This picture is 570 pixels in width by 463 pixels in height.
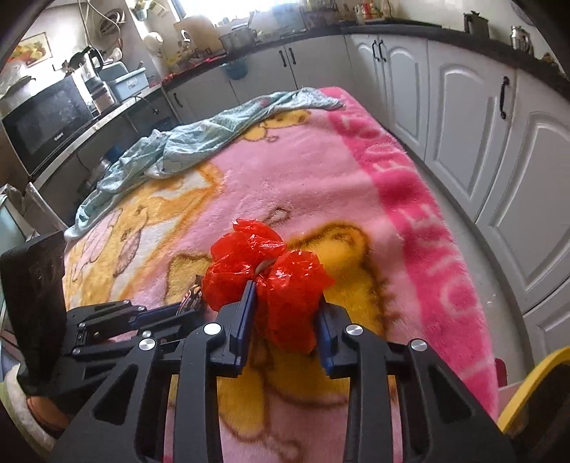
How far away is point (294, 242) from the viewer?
0.189 meters

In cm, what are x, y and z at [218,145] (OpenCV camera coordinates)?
(-11.5, -15.8, 35.6)

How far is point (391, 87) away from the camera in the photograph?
0.834 m

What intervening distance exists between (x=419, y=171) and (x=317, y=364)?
1120 mm

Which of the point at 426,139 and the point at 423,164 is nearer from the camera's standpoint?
the point at 426,139

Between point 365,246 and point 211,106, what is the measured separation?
151.9 centimetres

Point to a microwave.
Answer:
(50, 125)

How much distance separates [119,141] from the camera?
106.4 centimetres

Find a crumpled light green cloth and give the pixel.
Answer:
(200, 142)

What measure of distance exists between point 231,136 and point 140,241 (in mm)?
237

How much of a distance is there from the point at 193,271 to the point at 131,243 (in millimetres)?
157

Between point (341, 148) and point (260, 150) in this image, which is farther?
point (260, 150)

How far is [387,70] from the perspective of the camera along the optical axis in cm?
77.9

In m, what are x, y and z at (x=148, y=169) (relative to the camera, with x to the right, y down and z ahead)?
(-0.286, -0.138, 0.387)

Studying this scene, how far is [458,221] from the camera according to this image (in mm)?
704

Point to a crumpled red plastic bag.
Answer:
(274, 274)

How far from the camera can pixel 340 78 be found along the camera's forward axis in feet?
3.920

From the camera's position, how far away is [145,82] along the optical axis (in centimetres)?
94.9

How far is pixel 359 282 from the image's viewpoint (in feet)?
0.492

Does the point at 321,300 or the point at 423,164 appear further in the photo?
the point at 423,164
